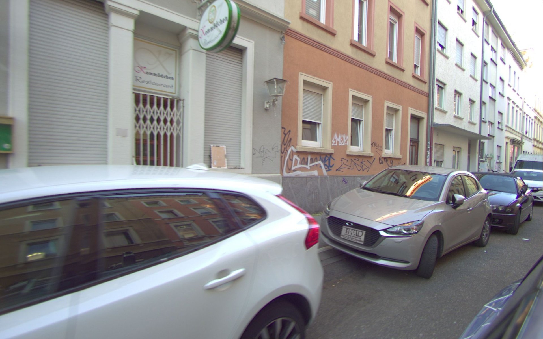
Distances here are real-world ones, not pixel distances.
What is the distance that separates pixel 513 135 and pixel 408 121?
2097cm

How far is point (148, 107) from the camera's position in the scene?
16.6ft

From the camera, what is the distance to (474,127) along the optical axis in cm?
1752

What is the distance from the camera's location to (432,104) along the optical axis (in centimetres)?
1254

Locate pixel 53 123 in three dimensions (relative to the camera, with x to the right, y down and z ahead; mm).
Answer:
(-3174, -616, 4163)

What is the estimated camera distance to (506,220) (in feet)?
20.9

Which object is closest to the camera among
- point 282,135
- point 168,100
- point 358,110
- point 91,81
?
point 91,81

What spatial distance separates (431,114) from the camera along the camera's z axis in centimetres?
1262

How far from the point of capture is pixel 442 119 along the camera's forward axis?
1382 cm

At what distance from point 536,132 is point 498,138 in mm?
20906

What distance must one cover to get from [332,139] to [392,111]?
4.38m

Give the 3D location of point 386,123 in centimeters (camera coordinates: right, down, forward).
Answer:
(432, -152, 1021)

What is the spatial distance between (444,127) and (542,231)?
8289mm

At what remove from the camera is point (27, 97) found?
3838 millimetres

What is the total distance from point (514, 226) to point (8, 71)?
9.89 metres

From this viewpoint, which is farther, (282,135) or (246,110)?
(282,135)

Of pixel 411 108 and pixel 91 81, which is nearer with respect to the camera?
pixel 91 81

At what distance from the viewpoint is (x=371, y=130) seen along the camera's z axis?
9548 millimetres

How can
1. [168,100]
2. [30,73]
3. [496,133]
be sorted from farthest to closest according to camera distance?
1. [496,133]
2. [168,100]
3. [30,73]

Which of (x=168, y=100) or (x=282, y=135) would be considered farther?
(x=282, y=135)

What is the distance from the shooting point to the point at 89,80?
4.42 metres

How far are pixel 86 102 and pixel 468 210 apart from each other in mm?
6347

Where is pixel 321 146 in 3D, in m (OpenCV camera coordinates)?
(1.50, -0.53, 7.83)
